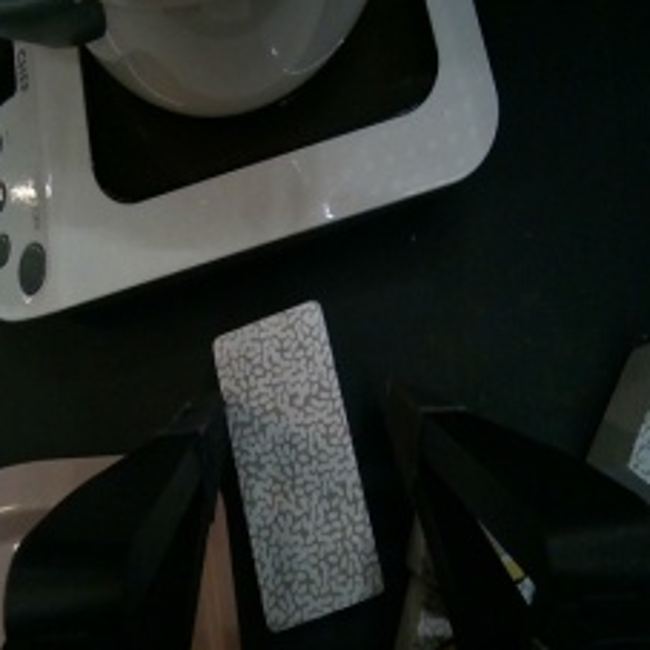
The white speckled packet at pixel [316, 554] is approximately 0.04m in width.
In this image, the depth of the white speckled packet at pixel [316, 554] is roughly 0.14m.
